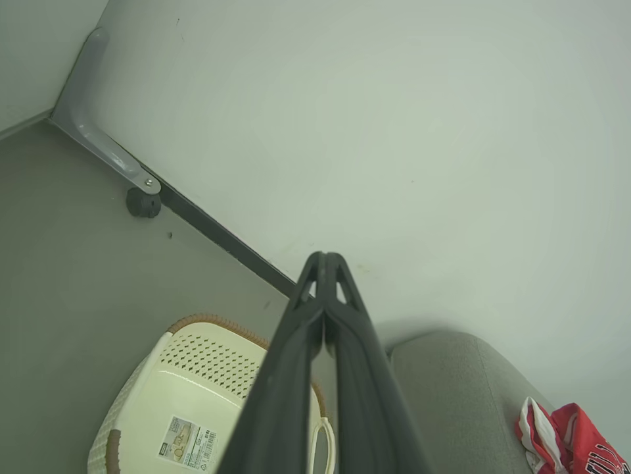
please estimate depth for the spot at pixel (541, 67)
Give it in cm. 46.1
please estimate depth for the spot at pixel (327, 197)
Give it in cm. 64.4
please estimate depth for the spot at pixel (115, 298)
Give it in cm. 52.4
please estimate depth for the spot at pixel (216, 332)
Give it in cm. 47.9
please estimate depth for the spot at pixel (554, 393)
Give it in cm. 93.7
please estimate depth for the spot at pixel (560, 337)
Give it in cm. 78.6
